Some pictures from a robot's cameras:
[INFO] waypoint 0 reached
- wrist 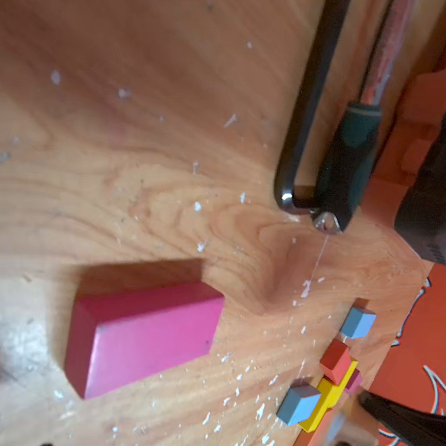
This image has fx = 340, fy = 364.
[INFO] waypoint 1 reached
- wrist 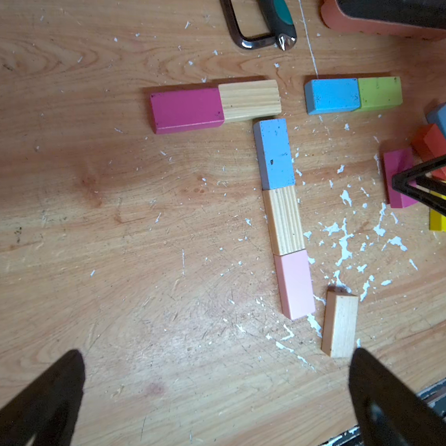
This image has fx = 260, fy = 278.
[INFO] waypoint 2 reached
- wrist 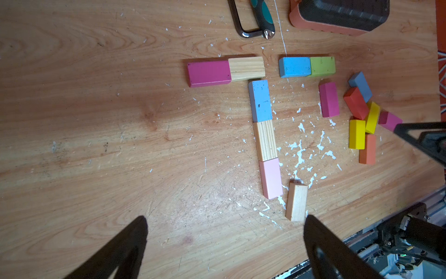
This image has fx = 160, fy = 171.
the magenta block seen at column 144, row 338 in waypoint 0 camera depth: 11 centimeters
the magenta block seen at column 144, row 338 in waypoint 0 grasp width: 3 centimeters
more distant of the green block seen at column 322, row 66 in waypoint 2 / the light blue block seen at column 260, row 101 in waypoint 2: The green block
